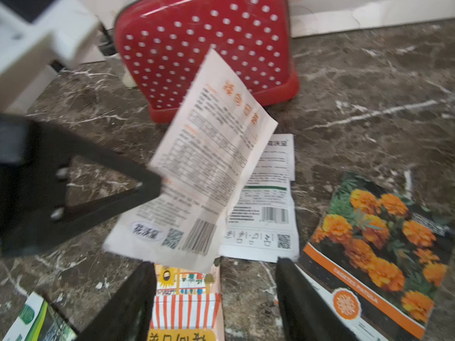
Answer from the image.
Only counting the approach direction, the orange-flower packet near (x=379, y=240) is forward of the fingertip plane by 102 mm.
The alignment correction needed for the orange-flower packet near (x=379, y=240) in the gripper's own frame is 176 mm to the right and 95 mm down.
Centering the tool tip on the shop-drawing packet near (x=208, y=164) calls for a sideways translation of 7 mm to the left.
